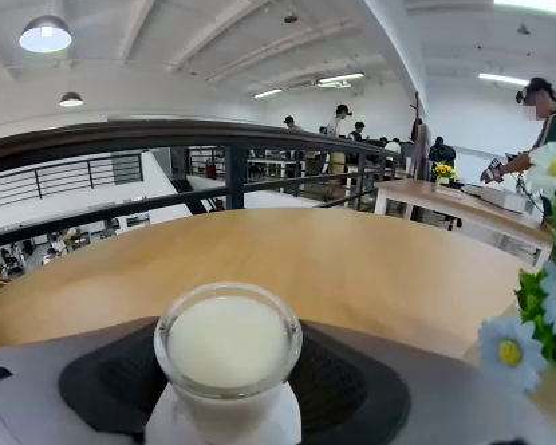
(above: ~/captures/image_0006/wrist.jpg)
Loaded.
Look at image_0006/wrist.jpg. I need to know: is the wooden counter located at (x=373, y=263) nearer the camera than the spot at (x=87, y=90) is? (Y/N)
Y

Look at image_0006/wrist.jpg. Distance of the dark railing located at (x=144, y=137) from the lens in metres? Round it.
0.43 m

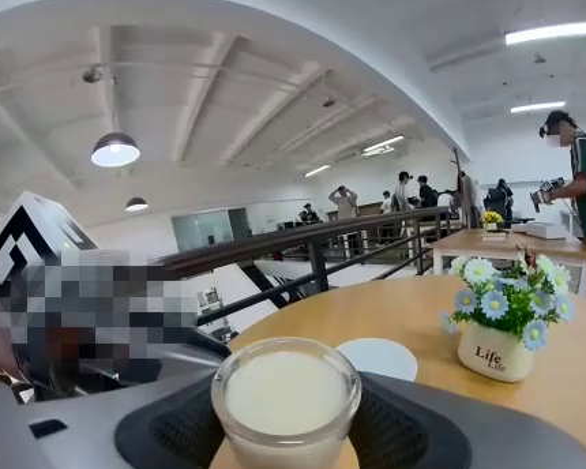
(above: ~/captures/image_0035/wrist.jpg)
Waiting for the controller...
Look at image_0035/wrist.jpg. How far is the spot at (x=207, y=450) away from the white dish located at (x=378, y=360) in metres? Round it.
0.33 m

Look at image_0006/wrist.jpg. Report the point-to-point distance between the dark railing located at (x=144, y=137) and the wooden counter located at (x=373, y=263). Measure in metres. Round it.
0.57 m

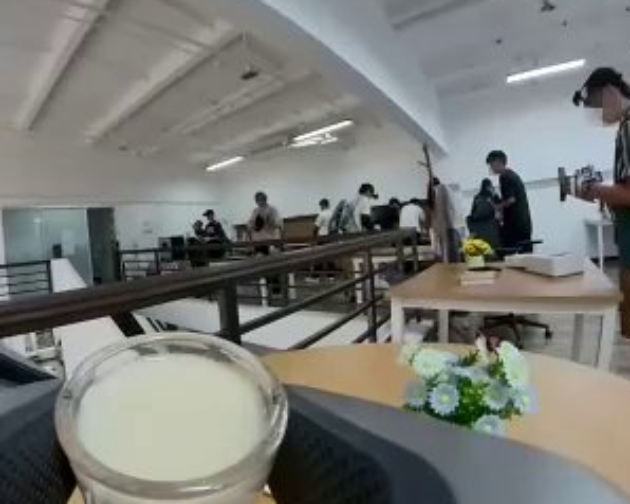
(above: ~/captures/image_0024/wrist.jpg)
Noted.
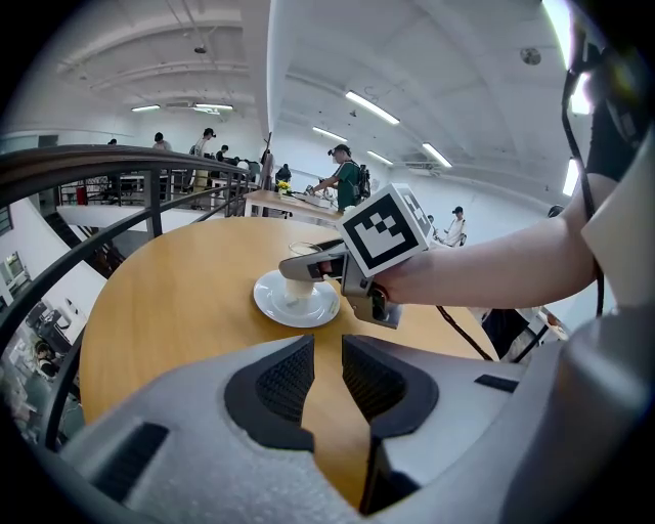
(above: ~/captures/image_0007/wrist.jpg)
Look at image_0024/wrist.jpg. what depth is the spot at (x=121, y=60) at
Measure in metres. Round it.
3.45 m

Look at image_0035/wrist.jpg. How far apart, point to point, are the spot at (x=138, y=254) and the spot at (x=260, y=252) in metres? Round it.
6.05 m

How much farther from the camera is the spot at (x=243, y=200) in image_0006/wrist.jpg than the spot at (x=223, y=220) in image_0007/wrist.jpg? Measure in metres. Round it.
0.24 m

